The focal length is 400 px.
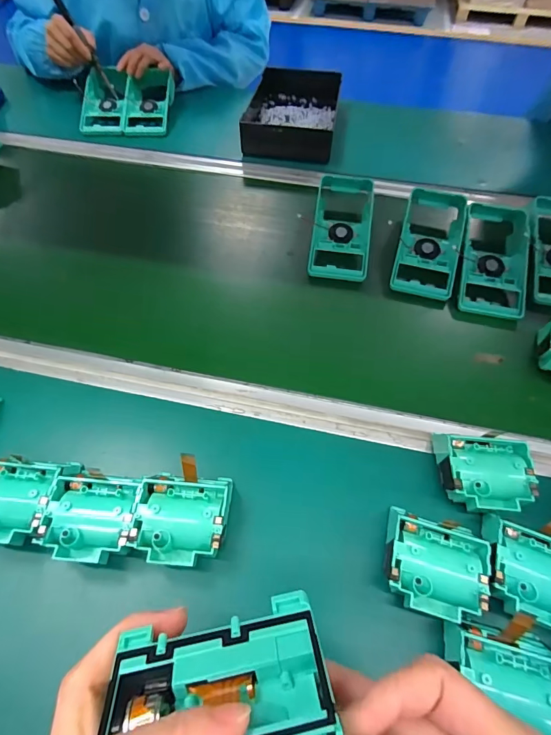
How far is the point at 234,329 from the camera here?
88.1 cm

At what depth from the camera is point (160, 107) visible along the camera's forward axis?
77.7 cm

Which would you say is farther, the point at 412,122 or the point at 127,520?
the point at 412,122

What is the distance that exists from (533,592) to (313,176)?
24.76 inches

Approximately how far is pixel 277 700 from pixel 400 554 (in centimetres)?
21.1

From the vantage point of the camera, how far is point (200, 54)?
34.30 inches

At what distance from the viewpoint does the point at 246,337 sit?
89.3 cm

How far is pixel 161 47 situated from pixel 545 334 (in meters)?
0.910

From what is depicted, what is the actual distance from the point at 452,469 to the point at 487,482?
0.104 feet

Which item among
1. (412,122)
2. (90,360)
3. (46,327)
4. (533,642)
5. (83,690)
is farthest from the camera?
(412,122)

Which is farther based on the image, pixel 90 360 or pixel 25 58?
pixel 25 58

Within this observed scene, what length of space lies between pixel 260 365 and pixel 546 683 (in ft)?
2.337

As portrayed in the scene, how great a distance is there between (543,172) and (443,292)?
0.593m

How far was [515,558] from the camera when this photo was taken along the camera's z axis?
31.4 cm

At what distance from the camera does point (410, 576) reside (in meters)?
0.311

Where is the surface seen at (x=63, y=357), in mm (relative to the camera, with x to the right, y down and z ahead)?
(-245, -12, 463)

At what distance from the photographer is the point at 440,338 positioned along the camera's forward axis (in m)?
0.815

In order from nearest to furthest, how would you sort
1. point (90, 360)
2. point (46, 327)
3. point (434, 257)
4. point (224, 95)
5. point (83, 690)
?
point (83, 690) < point (90, 360) < point (434, 257) < point (46, 327) < point (224, 95)

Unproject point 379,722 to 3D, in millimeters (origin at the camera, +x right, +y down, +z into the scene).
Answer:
(34, 117, 132)

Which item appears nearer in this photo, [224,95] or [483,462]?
[483,462]

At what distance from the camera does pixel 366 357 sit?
2.946 feet

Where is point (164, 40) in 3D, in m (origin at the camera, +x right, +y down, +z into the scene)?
(-0.240, -0.710, 0.871)

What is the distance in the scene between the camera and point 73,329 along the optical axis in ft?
2.261
